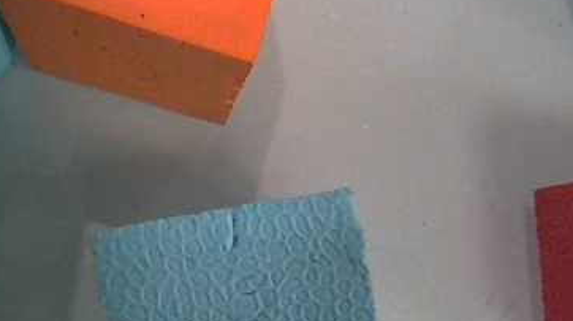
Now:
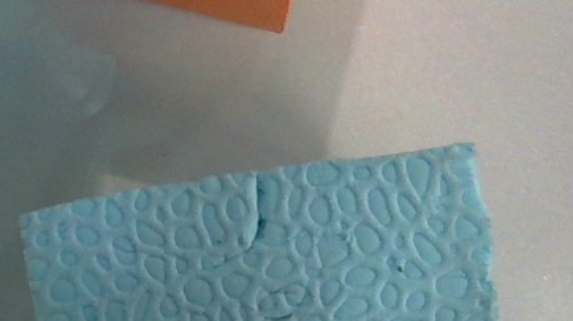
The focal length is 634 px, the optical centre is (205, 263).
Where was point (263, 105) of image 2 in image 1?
[212, 174]
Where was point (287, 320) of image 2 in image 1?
[253, 294]
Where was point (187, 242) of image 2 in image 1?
[192, 250]
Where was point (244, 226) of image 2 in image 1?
[225, 240]
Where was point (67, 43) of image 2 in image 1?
[69, 124]
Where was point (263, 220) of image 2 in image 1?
[236, 236]
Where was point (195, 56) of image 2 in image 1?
[163, 137]
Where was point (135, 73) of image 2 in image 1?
[119, 148]
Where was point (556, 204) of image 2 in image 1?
[412, 247]
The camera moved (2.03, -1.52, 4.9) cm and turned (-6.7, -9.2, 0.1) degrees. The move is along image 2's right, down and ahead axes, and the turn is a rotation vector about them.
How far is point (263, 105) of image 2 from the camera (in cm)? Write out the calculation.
In image 1: (212, 174)
Lens distortion: small
Without the rotation = (212, 174) rotated by (6.7, 9.2, -0.1) degrees = (316, 95)
Shift in x = 316 − 263 = 53 px
Pixels from centre = 316 − 205 = 111 px
Depth = (focal length × move right − pixels from centre × move ahead) ÷ shift = (634 × 2.03 − 111 × 4.9) ÷ 53 = (1287.02 − 543.9) ÷ 53 = 743.12 ÷ 53 = 14.0 cm
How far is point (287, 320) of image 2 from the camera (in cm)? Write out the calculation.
In image 1: (253, 294)
Lens distortion: small
Without the rotation = (253, 294) rotated by (6.7, 9.2, -0.1) degrees = (358, 219)
Shift in y = 219 − 320 = -101 px
Pixels from centre = 219 − 263 = -44 px
Depth = (focal length × move down − pixels from centre × move ahead) ÷ shift = (634 × (-1.52) − (-44) × 4.9) ÷ (-101) = (-963.68 − (-215.6)) ÷ (-101) = -748.08 ÷ (-101) = 7.4 cm
